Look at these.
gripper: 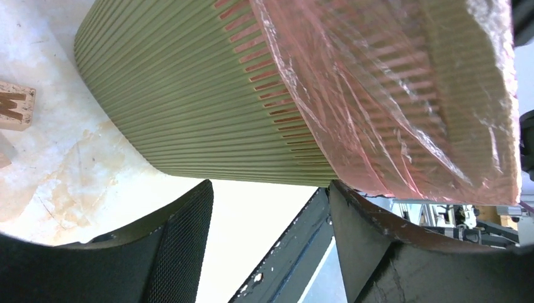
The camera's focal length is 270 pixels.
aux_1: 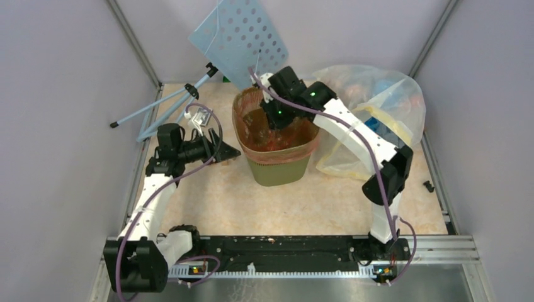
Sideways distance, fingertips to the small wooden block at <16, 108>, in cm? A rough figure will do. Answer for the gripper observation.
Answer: left by 19cm
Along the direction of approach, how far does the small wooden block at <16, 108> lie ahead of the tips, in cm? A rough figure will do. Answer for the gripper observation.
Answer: 7cm
